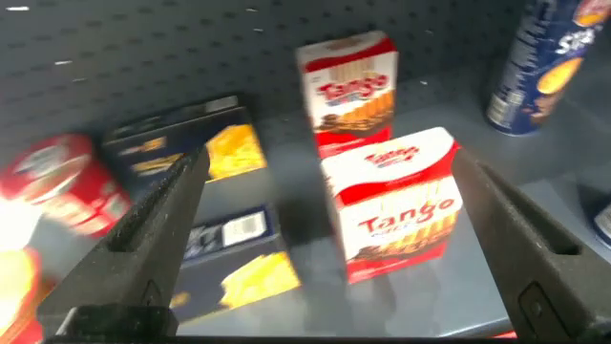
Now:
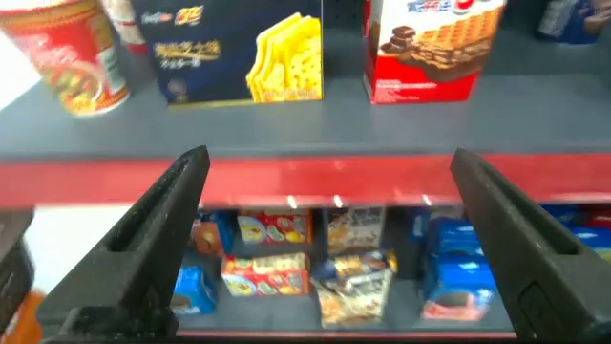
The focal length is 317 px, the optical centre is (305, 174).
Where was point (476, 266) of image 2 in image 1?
hidden
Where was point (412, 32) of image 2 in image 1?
[377, 246]
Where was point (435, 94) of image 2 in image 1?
[408, 262]
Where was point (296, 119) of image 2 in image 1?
[280, 329]
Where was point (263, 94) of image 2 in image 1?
[240, 303]
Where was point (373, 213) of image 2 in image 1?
hidden
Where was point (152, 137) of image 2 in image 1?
out of view
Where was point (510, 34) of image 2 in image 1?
[462, 123]
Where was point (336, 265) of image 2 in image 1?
out of view
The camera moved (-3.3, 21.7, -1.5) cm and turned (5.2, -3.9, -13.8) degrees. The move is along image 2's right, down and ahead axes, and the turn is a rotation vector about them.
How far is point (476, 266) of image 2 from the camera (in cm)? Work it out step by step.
In image 1: hidden, so can't triangulate
Estimated depth ≈ 48.9 cm
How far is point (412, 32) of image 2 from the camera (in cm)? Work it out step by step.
In image 1: (377, 246)
Lens distortion: small
Corrected for the turn = (377, 246) rotated by (-5.2, 3.9, 13.8) degrees = (378, 297)
Disparity in y = 297 - 32 = 265 px
Pixels from centre = 297 - 174 = 123 px
Depth = (focal length · move down - pixels from centre · move ahead) / disparity = (317 · 21.7 - 123 · (-1.5)) / 265 = (6878.9 - (-184.5)) / 265 = 7063.4 / 265 = 26.7 cm
